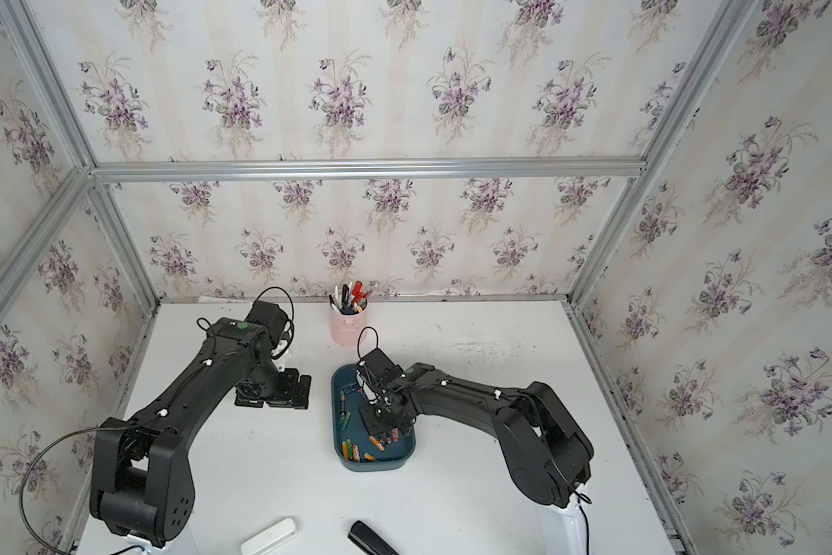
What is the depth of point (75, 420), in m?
0.947
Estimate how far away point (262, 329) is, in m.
0.652
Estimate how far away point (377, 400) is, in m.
0.864
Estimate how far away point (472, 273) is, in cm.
122.7
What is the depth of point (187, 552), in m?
0.585
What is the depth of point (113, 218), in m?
1.033
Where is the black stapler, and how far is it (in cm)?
(372, 544), 79.0 cm
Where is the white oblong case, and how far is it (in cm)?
(266, 541), 79.5 cm
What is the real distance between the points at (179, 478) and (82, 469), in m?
0.631
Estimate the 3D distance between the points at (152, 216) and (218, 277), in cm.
22.6
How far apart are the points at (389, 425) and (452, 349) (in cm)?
33.7
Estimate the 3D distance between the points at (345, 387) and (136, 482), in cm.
58.5
